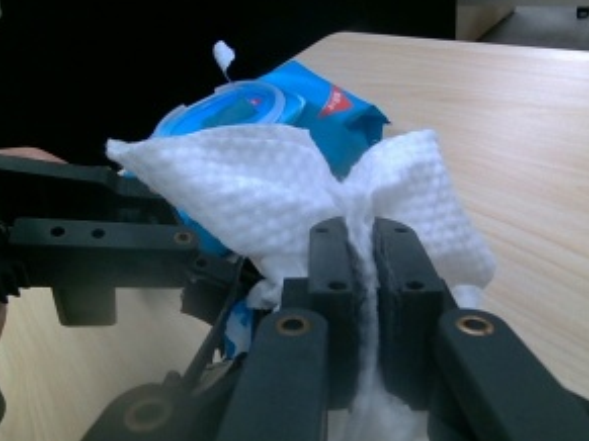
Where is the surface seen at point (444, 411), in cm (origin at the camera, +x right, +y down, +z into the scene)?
(2.3, 3.0, 6.6)

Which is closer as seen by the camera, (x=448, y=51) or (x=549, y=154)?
(x=549, y=154)

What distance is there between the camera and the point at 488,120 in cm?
35.6

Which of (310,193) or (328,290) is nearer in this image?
(328,290)

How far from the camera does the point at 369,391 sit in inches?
3.10

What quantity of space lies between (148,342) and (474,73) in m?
0.37

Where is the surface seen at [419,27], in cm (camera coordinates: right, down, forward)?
(35.2, -54.1, 121.5)

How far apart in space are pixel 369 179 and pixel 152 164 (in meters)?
0.05

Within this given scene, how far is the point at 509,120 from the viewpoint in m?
0.35

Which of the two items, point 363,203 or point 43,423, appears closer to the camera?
point 363,203

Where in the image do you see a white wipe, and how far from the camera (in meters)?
(258,187), 0.099 meters

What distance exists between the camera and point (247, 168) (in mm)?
102

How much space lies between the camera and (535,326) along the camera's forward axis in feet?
0.71

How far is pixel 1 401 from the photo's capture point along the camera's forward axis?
181 millimetres

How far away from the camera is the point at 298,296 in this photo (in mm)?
79

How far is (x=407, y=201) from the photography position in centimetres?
9.6

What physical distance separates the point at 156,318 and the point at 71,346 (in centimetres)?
6.7

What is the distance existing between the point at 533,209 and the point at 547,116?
0.352 ft
